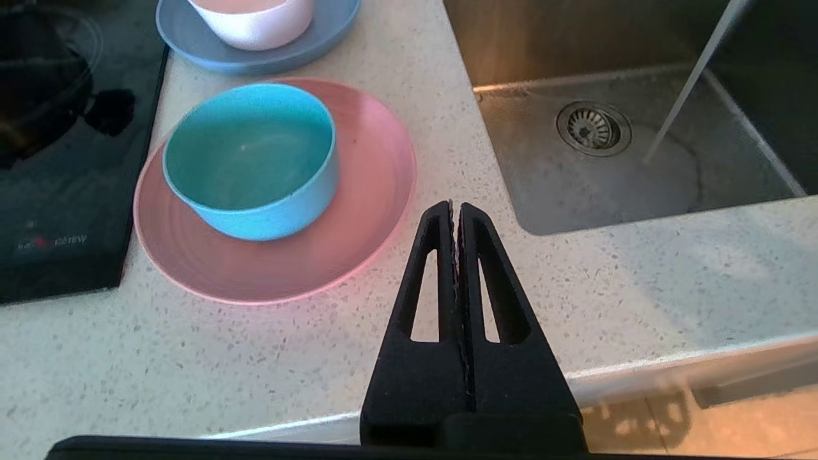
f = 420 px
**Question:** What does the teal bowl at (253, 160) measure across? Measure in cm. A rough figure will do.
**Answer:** 11

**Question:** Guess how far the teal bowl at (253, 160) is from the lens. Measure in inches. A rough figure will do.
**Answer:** 13

